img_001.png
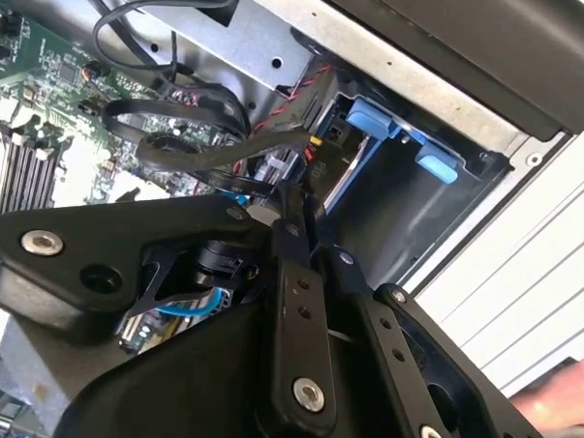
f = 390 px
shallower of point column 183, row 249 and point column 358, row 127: Point column 183, row 249
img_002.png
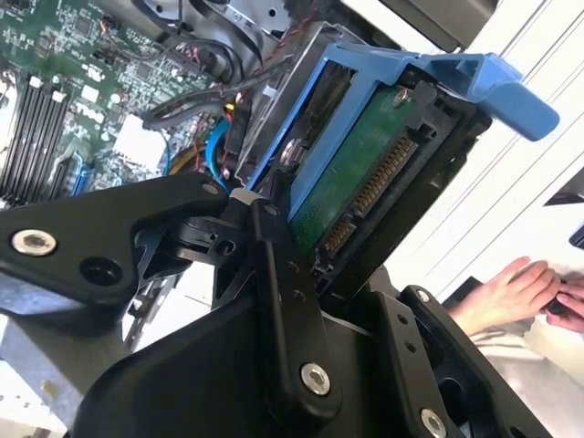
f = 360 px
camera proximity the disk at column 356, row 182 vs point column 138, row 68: The disk at column 356, row 182
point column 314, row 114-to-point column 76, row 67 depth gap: 17.0 cm
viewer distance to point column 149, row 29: 32.6 cm
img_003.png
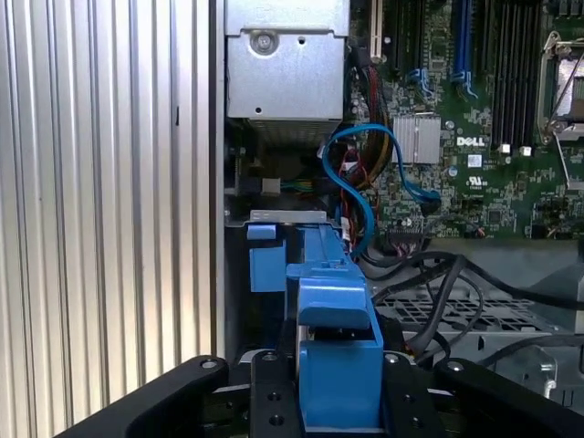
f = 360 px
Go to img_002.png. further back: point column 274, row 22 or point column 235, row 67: Point column 235, row 67
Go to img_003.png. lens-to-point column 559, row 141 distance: 32.7 cm
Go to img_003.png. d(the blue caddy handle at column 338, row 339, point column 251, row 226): 11.5 cm
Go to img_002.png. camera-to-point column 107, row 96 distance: 34.4 cm
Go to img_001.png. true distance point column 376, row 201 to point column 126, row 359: 19.6 cm
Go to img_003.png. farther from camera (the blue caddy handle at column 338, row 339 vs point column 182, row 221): Point column 182, row 221
